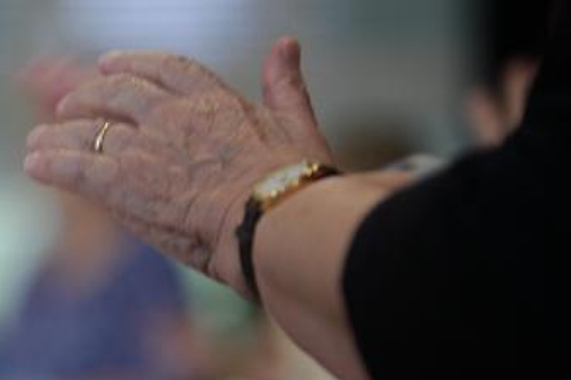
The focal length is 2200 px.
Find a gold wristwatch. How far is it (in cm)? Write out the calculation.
Pixel: (270, 200)
Edges: (242, 275), (302, 162)
Apparent span = sqrt((302 - 242)^2 + (275 - 162)^2) = 128 px
True span ≈ 5.4 cm
Depth = focal length * true span / apparent span = 2200 * 5.4 / 128 = 92.8 cm
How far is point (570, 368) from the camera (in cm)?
82.5
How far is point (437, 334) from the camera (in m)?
0.839
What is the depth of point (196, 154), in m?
0.960
